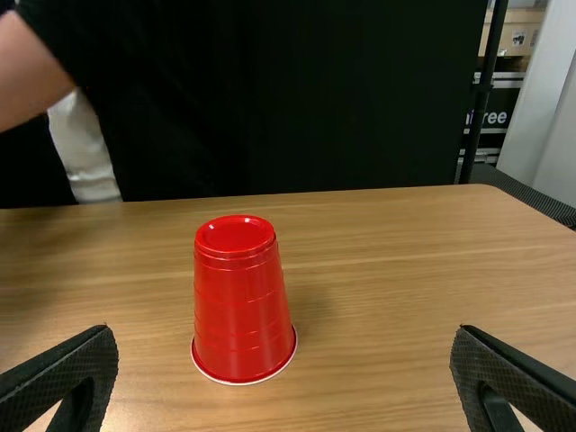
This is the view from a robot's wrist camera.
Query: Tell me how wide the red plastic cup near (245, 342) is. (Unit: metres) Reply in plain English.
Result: The red plastic cup near (245, 342) is approximately 0.073 metres in width.
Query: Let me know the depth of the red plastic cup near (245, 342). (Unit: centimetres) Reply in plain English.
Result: The estimated depth of the red plastic cup near (245, 342) from the camera is 26.8 centimetres.
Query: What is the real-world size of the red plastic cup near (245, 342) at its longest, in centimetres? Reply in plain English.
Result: Measured end to end, the red plastic cup near (245, 342) is approximately 13.6 centimetres.
